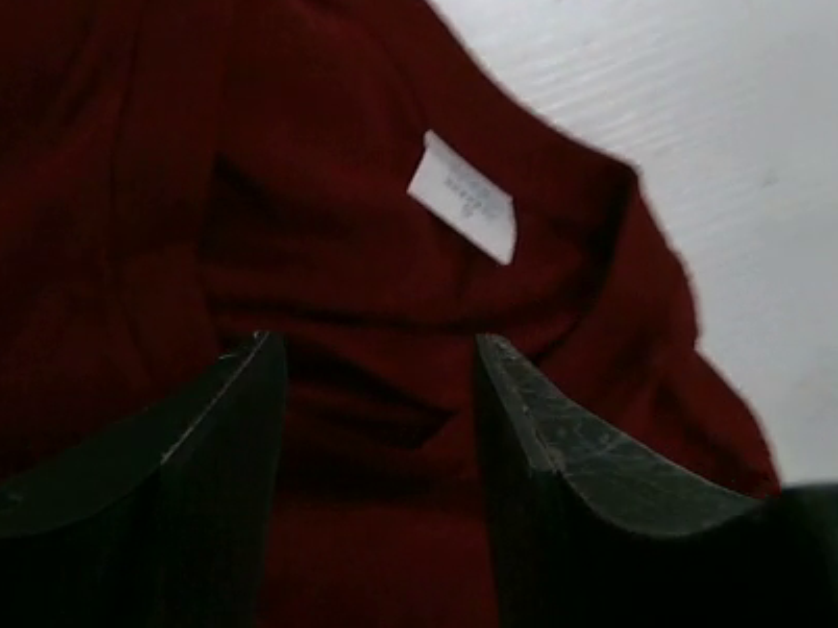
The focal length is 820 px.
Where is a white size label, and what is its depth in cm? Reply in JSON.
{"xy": [447, 184], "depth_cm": 19.9}
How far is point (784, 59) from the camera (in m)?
0.236
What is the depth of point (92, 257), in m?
0.162
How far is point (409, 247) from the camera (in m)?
0.188
